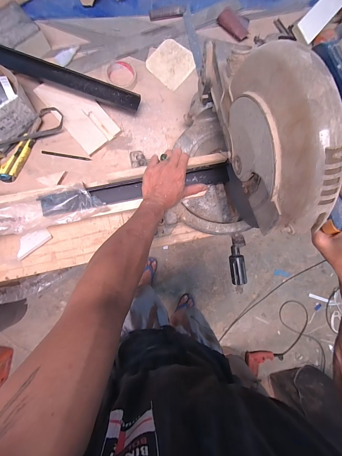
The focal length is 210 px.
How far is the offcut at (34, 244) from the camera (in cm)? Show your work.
Edge pixels: (17, 257), (50, 233)
Actual size across the line of sight ≈ 11.2 cm
Size in pixels = √((50 − 17)² + (257 − 233)²) = 41 px
Depth = focal length × actual size / size in pixels = 210 × 11.2 / 41 = 57.4 cm
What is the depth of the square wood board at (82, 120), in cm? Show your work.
Edge pixels: (41, 84), (98, 150)
Actual size across the line of sight ≈ 24.8 cm
Size in pixels = √((98 − 41)² + (150 − 84)²) = 87 px
Depth = focal length × actual size / size in pixels = 210 × 24.8 / 87 = 59.9 cm
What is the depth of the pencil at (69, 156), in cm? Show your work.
Edge pixels: (41, 152), (91, 160)
Actual size across the line of sight ≈ 14.5 cm
Size in pixels = √((91 − 41)² + (160 − 152)²) = 51 px
Depth = focal length × actual size / size in pixels = 210 × 14.5 / 51 = 59.7 cm
